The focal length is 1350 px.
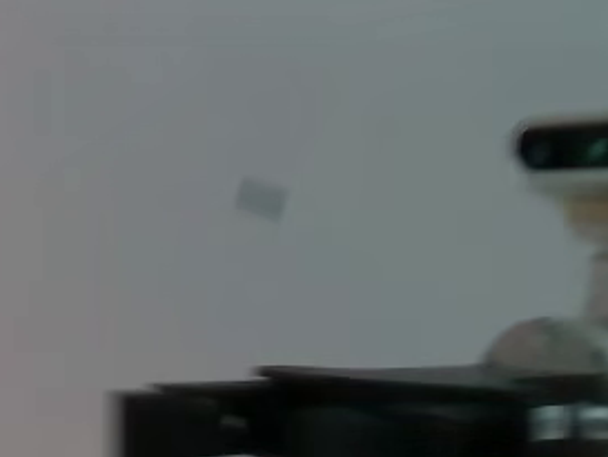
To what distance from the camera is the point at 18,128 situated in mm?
835

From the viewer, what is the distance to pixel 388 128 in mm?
793

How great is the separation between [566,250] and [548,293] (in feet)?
0.087

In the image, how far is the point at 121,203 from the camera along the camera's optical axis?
2.696ft

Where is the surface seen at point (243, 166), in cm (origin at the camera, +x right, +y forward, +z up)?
(-3.6, 80.8, 3.7)

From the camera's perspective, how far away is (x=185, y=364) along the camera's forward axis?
812 mm

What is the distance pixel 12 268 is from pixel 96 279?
5.4 cm

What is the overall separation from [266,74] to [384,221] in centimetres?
11.3

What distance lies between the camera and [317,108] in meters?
0.801

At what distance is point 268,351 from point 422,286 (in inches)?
3.89

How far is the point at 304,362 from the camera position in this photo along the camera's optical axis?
2.615 ft

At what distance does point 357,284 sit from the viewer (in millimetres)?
794

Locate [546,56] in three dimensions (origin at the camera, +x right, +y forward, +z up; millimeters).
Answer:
(140, 779, 99)

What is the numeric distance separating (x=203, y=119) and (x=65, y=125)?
8.7 cm

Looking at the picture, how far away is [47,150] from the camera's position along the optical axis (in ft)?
2.728

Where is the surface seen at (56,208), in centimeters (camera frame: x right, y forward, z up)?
(-15.0, 82.9, 1.2)

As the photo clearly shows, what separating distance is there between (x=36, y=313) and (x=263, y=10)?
0.230m

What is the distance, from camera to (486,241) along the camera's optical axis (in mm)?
782
